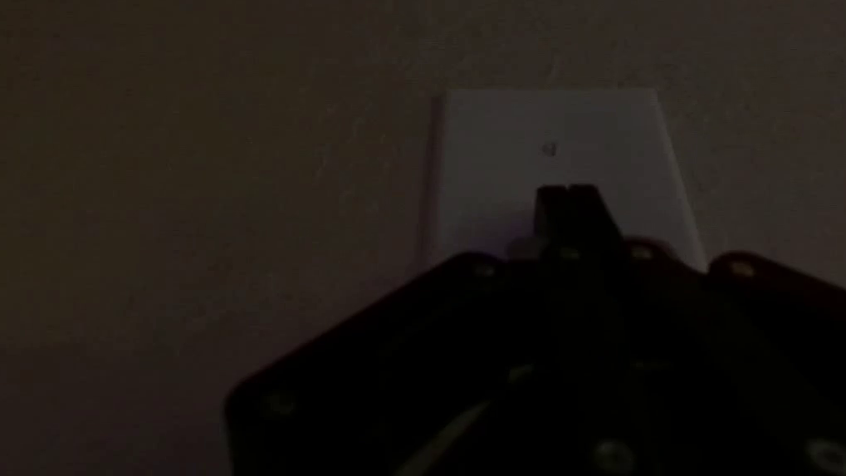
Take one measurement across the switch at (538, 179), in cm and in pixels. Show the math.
Physical span ~ 8.2 cm
Endpoints: (427, 179), (682, 179)
Span in the image = 682 - 427 = 255 px
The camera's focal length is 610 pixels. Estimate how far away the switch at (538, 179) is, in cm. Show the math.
Depth = focal length * physical span / span in the image = 610 * 8.2 / 255 = 19.6 cm
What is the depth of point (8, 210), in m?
0.20
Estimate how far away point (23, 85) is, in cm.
24.1
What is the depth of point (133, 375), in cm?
16.0
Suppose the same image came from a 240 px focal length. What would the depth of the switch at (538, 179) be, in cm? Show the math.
Depth = focal length * physical span / span in the image = 240 * 8.2 / 255 = 7.7 cm
